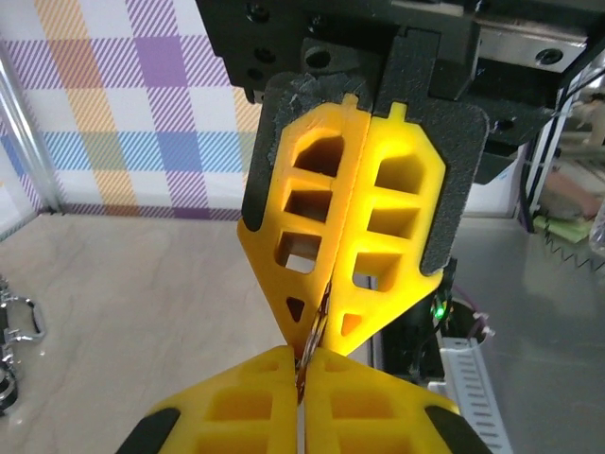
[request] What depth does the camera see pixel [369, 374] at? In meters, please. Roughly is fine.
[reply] approx. 0.08 m
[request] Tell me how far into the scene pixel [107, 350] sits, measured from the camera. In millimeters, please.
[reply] approx. 488 mm
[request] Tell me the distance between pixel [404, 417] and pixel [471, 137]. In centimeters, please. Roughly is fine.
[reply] approx. 6 cm
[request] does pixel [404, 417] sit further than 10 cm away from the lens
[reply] no
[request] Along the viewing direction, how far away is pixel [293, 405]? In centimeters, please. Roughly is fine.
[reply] approx. 7 cm
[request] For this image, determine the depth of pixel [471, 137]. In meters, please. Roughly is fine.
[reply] approx. 0.08 m
